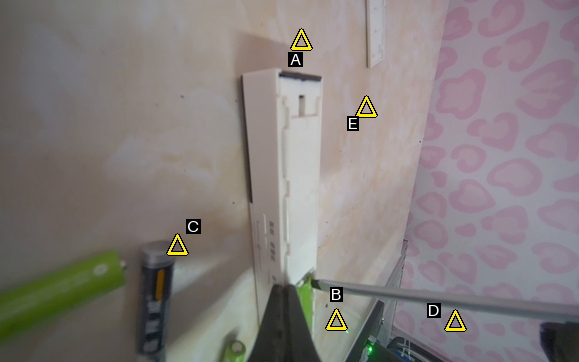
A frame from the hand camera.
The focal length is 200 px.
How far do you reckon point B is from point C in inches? 8.7 inches
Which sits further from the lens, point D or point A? point D
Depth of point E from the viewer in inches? 7.1 inches
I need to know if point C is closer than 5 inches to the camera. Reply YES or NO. YES
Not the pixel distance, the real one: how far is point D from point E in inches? 25.3 inches
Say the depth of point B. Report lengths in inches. 9.0 inches
